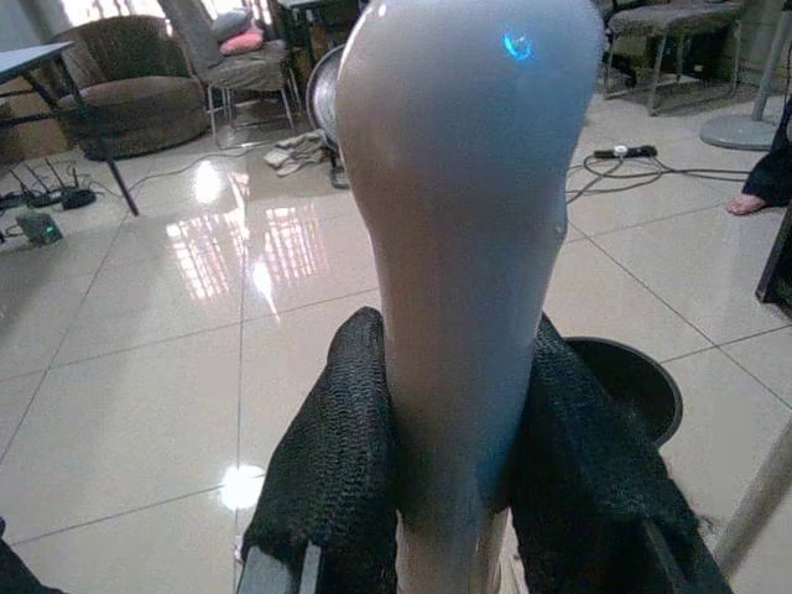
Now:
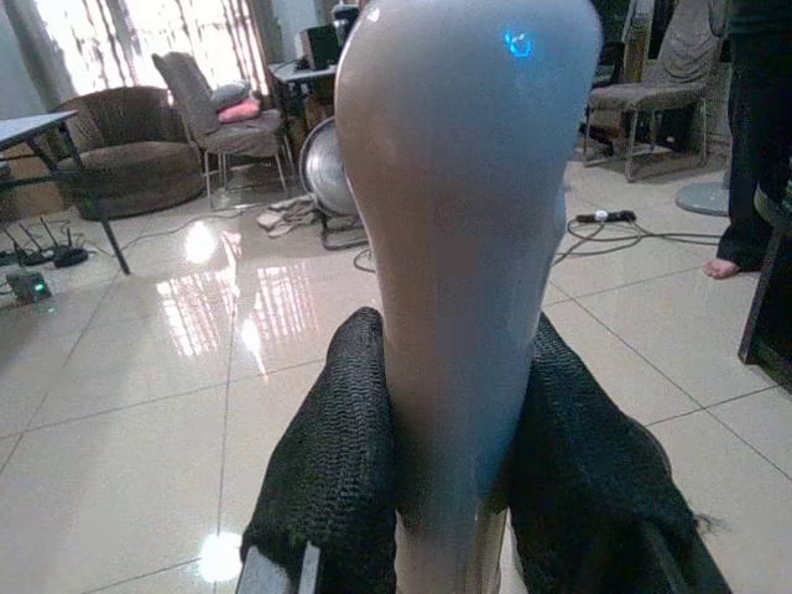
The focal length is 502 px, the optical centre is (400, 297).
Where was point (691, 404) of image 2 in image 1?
[704, 342]
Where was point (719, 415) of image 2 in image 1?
[732, 353]
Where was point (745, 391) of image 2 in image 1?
[761, 329]
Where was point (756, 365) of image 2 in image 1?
[774, 304]
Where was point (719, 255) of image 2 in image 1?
[745, 191]
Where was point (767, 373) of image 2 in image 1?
[785, 312]
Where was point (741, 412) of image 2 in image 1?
[756, 351]
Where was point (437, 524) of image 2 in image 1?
on the gripper
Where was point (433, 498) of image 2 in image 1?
on the gripper
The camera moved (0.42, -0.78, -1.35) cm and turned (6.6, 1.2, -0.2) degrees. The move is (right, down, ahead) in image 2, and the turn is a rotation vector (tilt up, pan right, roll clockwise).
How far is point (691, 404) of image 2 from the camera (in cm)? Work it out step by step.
Same point in image 1: (704, 342)
Lens distortion: small
With the camera's turn undone = (704, 342) rotated by (-6.6, -1.2, 0.2) degrees = (695, 401)
Shift in x = 695 - 691 = 4 px, too small to triangulate
Estimated depth ≈ 112.2 cm
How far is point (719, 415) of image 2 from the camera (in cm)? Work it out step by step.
Same point in image 1: (732, 353)
Lens distortion: small
With the camera's turn undone = (732, 353) rotated by (-6.6, -1.2, 0.2) degrees = (723, 413)
Shift in x = 723 - 719 = 4 px, too small to triangulate
Estimated depth ≈ 108.4 cm
